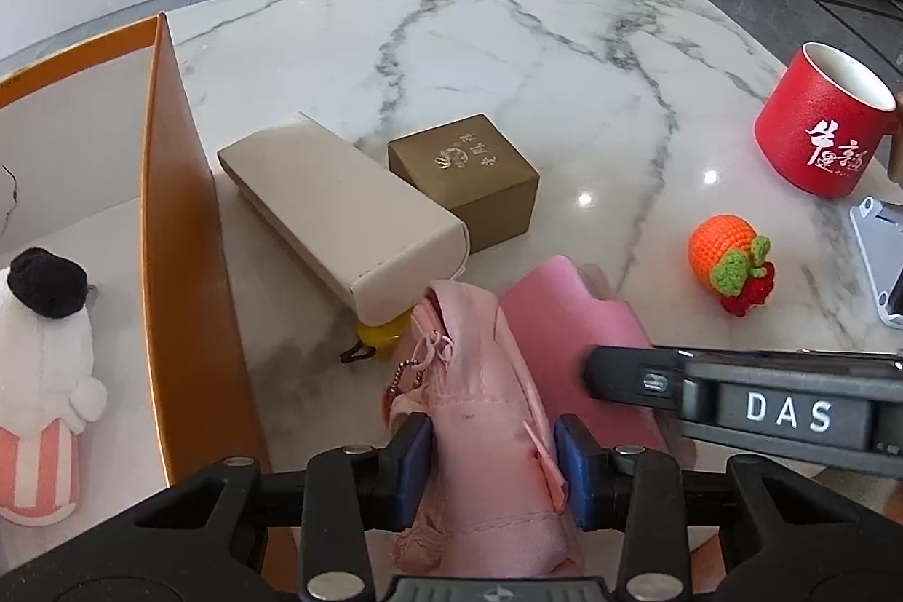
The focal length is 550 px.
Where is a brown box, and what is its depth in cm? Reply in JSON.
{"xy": [467, 177], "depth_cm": 25.8}
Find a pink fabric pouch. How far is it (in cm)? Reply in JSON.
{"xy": [478, 395], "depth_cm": 14.6}
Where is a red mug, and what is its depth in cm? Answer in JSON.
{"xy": [827, 126], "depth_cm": 30.4}
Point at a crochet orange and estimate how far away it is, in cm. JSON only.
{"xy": [733, 260], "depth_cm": 25.4}
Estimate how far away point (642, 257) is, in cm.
30.1
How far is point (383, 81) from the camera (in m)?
0.37
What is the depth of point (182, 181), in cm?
19.8
